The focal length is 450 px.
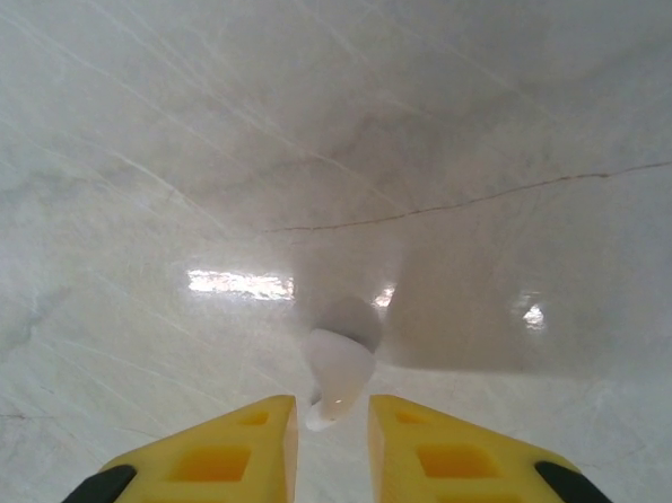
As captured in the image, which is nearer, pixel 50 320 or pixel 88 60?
pixel 88 60

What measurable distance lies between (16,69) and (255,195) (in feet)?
0.176

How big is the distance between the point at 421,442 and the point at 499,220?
0.041 metres

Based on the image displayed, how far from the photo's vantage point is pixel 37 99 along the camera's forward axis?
88mm

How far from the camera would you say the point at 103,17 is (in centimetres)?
7.8

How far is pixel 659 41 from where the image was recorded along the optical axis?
6.4 centimetres

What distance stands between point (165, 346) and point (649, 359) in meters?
0.111

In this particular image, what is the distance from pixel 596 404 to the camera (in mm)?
97

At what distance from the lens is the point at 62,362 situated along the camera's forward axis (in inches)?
5.07

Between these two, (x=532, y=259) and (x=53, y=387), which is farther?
(x=53, y=387)

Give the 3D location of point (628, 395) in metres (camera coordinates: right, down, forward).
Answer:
(0.061, 0.030, 0.094)

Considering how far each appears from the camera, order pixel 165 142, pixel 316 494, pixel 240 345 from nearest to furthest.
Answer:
1. pixel 165 142
2. pixel 240 345
3. pixel 316 494

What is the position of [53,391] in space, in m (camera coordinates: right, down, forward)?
(-0.090, 0.045, 0.137)

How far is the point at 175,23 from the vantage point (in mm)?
75

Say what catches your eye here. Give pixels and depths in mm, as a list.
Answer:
- white earbud (339, 368): 104 mm

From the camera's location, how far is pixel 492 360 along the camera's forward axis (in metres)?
0.096

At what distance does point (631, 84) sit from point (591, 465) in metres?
0.087

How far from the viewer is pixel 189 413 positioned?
0.128m
